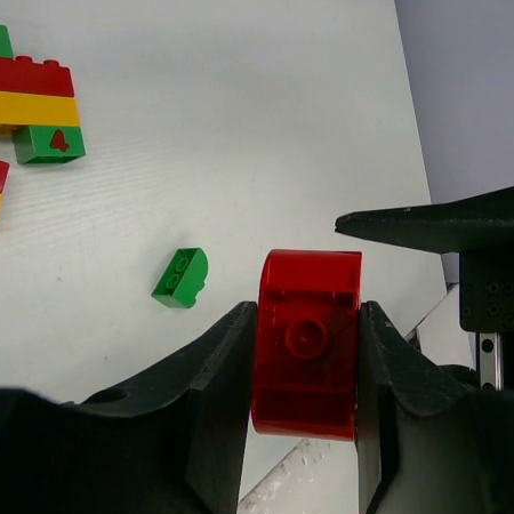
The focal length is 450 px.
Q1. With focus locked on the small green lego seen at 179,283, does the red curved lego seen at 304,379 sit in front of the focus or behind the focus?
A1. In front of the focus

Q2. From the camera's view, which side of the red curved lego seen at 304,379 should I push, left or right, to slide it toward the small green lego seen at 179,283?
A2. Right

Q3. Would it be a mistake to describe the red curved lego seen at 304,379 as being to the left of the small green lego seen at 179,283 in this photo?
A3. Yes

